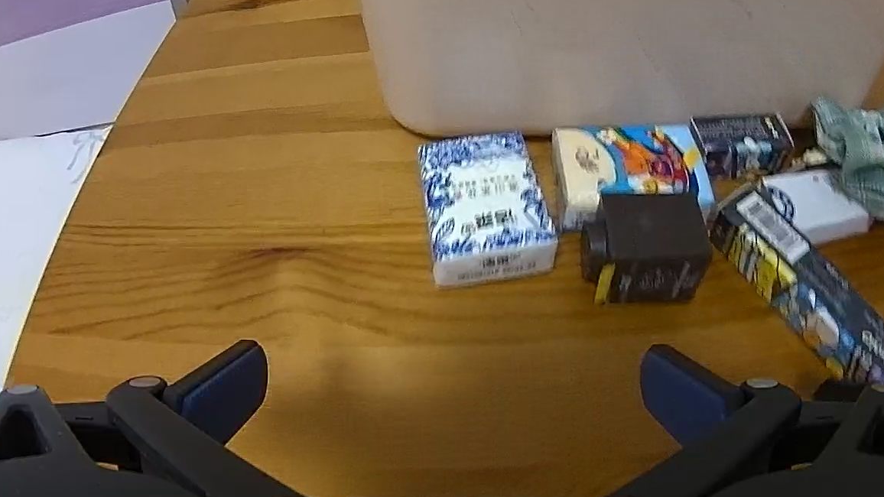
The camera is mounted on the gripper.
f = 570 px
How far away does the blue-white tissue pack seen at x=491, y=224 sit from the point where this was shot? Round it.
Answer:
About 22 centimetres from the camera.
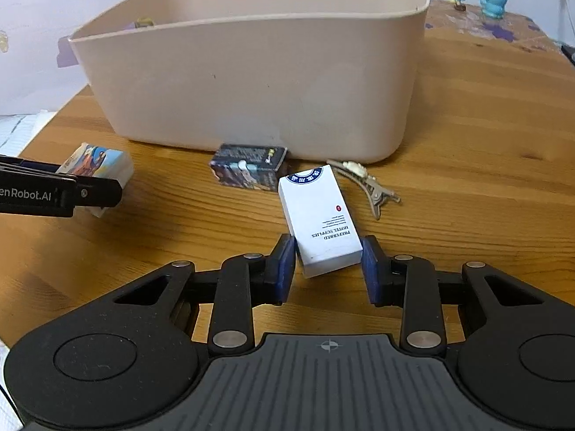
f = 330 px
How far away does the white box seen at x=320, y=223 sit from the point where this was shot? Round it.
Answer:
About 15 centimetres from the camera.
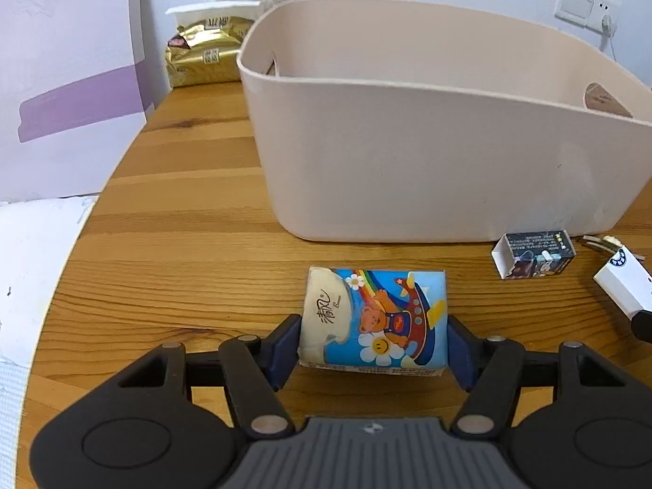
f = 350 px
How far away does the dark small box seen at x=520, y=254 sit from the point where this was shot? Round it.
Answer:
About 20 centimetres from the camera.
